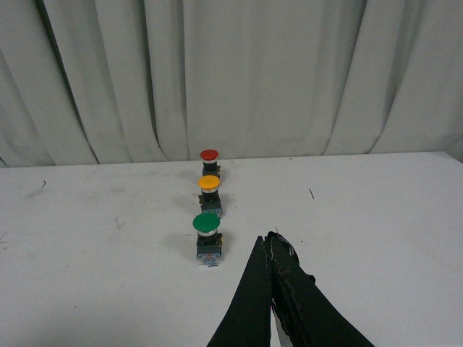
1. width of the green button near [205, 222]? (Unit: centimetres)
Somewhere near 3.7 cm.
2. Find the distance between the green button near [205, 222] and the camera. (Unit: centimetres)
I'd say 40.3 cm.
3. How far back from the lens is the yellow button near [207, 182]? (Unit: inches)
I'd say 19.5 in.
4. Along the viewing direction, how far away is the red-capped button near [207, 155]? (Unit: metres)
Close to 0.587 m.
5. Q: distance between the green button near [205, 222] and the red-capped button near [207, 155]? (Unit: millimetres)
About 214 mm.
